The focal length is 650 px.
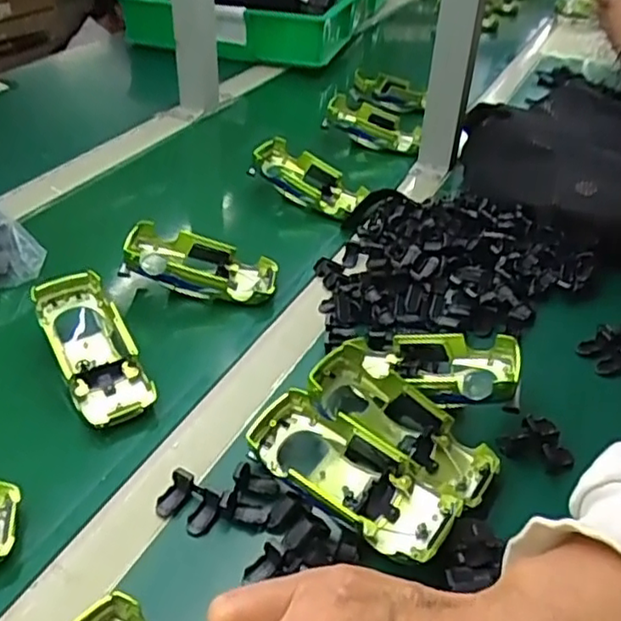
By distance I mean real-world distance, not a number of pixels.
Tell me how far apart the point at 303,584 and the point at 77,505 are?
0.257m

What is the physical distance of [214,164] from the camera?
116.2 centimetres

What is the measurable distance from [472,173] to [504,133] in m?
0.065

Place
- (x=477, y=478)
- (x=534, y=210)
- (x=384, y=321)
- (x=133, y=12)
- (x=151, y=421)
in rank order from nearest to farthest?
(x=477, y=478)
(x=151, y=421)
(x=384, y=321)
(x=534, y=210)
(x=133, y=12)

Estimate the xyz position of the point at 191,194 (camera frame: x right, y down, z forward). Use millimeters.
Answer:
(-216, -209, 1182)

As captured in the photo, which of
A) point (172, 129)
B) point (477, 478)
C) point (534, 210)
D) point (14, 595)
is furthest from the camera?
point (172, 129)

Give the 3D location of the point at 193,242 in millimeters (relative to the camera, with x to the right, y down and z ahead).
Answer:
(-106, -62, 595)

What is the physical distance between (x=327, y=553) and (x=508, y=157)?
0.554m

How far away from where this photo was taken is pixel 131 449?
0.446 meters

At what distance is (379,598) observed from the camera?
0.199m

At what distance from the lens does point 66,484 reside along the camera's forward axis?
42.4cm

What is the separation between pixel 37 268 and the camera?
588mm

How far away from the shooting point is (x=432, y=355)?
49.3cm

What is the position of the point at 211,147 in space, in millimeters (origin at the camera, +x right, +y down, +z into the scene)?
(-172, -284, 1135)

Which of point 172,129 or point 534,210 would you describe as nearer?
point 534,210

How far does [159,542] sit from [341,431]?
12.9 cm

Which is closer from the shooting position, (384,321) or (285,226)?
(384,321)

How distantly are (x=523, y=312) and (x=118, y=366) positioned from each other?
335mm

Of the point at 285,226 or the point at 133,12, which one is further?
the point at 133,12

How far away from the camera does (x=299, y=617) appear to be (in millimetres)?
192

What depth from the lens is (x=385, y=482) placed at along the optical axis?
399mm

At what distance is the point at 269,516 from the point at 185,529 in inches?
2.00

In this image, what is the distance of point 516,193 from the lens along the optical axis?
733mm
